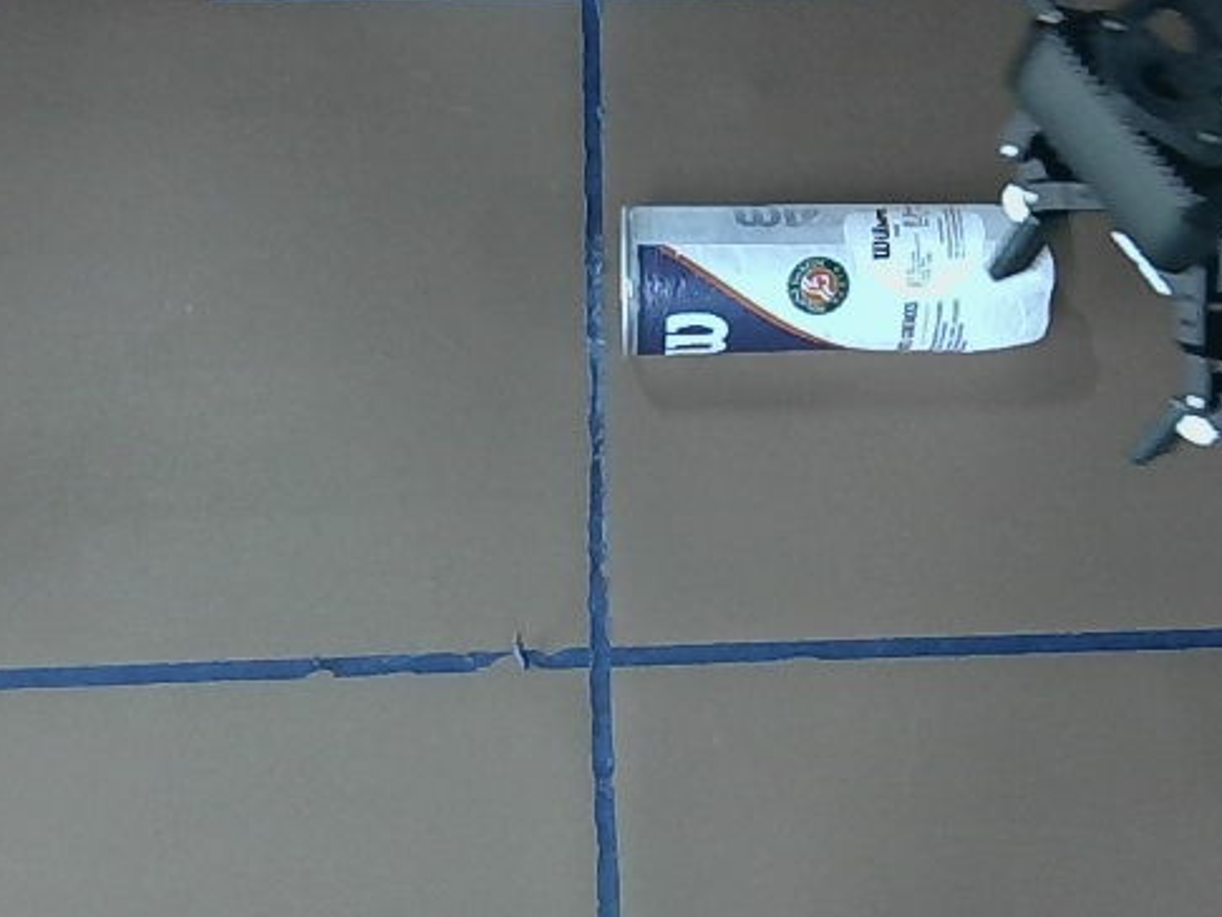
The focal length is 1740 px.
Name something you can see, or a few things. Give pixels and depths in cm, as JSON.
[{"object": "clear tennis ball can", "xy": [696, 280], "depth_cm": 84.3}]
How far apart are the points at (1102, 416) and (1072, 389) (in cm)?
2.1
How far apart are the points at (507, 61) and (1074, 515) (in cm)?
40.0
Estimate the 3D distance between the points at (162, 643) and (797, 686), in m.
0.302
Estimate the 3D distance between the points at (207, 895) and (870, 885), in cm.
29.9
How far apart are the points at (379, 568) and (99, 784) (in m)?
0.160
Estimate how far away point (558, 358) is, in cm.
89.4
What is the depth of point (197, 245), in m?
0.916
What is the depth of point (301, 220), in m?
0.923
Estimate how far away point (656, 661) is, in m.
0.834
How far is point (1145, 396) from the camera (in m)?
0.909
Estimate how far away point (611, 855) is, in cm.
79.6
